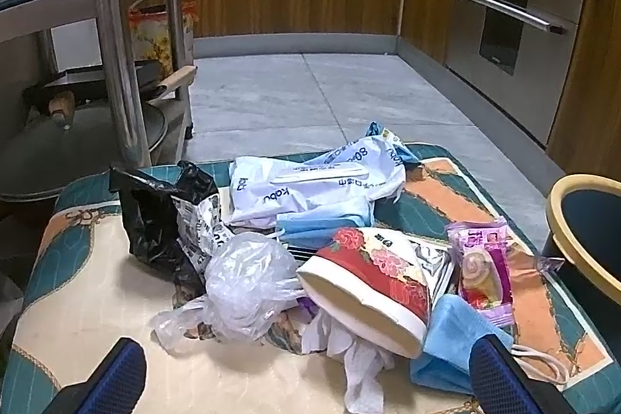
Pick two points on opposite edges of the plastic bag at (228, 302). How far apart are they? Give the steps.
Actual span ≈ 5.6 cm
Opposite edges: (204, 278), (262, 336)
Span in the image = √((262 - 204)² + (336 - 278)²) = 82 px
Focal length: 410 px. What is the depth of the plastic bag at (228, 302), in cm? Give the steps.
Distance = focal length · actual span / span in the image = 410 · 5.6 / 82 = 28.0 cm
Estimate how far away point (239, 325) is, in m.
0.27
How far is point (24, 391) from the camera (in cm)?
24.2
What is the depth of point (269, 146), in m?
1.02
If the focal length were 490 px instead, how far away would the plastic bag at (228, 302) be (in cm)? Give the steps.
Distance = focal length · actual span / span in the image = 490 · 5.6 / 82 = 33.5 cm
